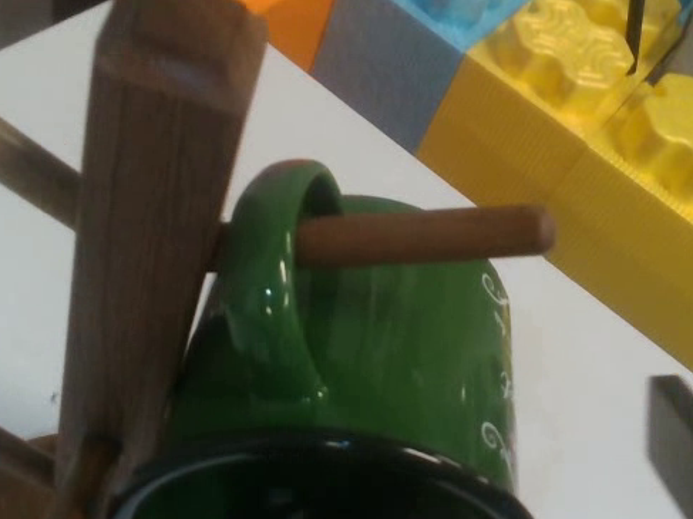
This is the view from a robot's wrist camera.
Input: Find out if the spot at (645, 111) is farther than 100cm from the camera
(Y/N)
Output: N
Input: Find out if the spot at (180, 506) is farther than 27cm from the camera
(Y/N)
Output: N
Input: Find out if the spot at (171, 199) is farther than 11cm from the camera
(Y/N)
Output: Y
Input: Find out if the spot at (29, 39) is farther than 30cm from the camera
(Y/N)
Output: Y
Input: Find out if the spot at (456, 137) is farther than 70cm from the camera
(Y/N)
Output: Y
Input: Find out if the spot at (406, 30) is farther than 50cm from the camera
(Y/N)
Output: Y
